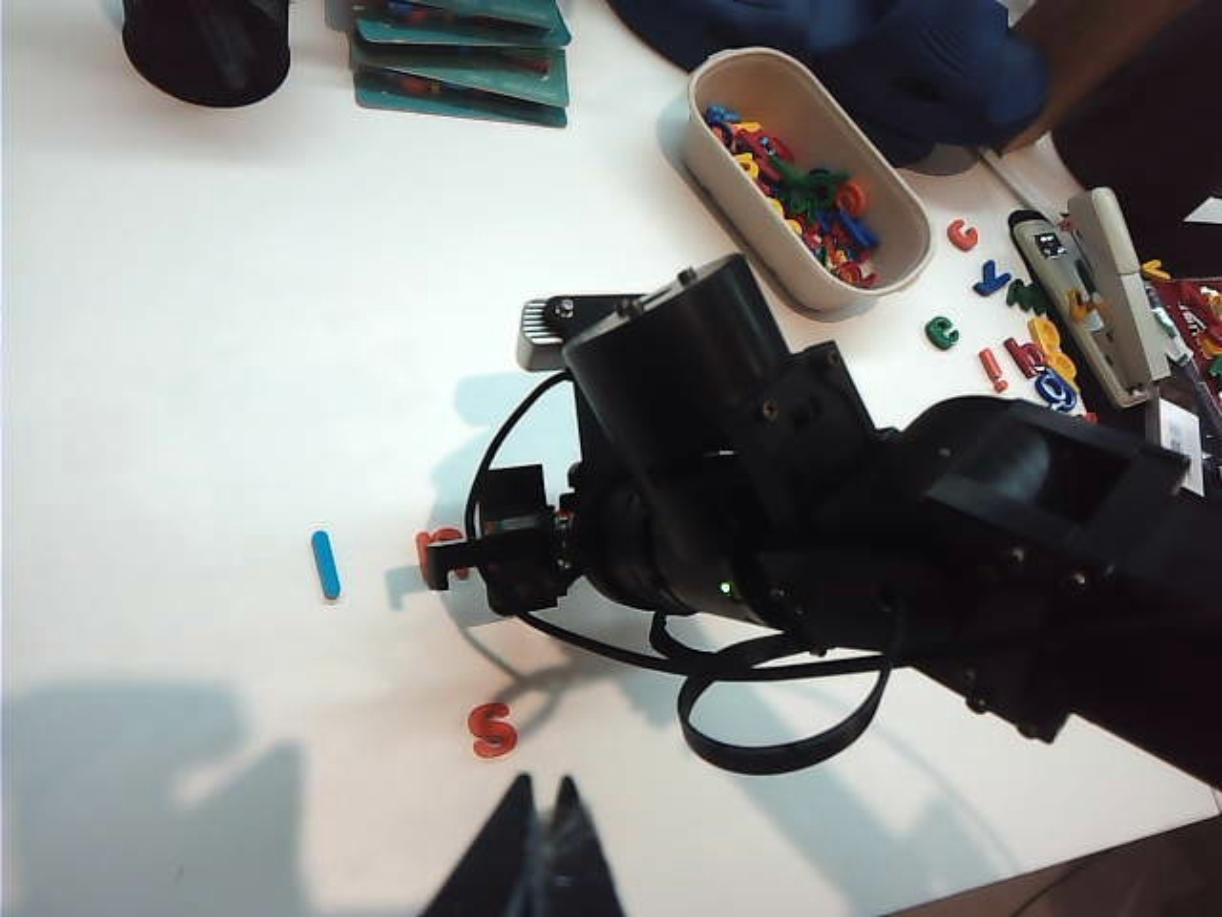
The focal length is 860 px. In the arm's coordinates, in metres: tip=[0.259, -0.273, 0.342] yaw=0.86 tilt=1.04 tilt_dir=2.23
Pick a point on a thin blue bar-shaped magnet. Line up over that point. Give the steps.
Thin blue bar-shaped magnet: at (325, 558)
Spot straight below the gripper: (341, 892)
Gap right in the image ~ -0.031 m
Gap up in the image ~ 0.134 m
Image right, in the arm's axes = (cos(yaw), sin(yaw)) = (cos(0.86), sin(0.86)) = (0.652, 0.758)
Image up, in the arm's axes = (-sin(yaw), cos(yaw)) = (-0.758, 0.652)
Move = gap right * image right + gap up * image up = -0.031 * (0.652, 0.758) + 0.134 * (-0.758, 0.652) = (-0.122, 0.064) m
Target = tip + move = (0.259, -0.273) + (-0.122, 0.064) = (0.137, -0.209) m
Distance to move = sqrt((-0.122)**2 + 0.064**2) = 0.138 m
Lined up before moving (within 0.02 m)? 0.138 >= 0.02, so no
